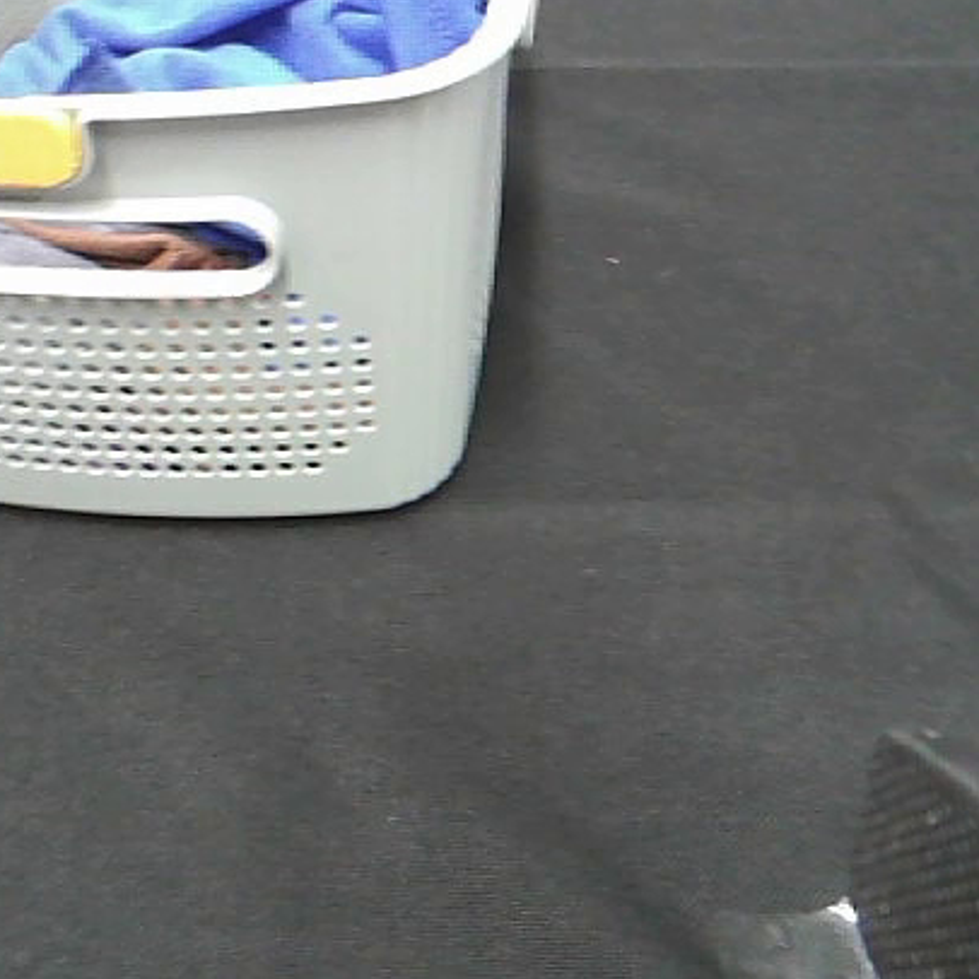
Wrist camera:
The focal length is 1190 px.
If the basket near (302, 379) gets towed away from the middle of the image, which side goes first, left or right?
1) right
2) left
Answer: 2)
If you read the photo like a line of English text, does the basket near (302, 379) come after or before the middle?
1) after
2) before
Answer: 2)
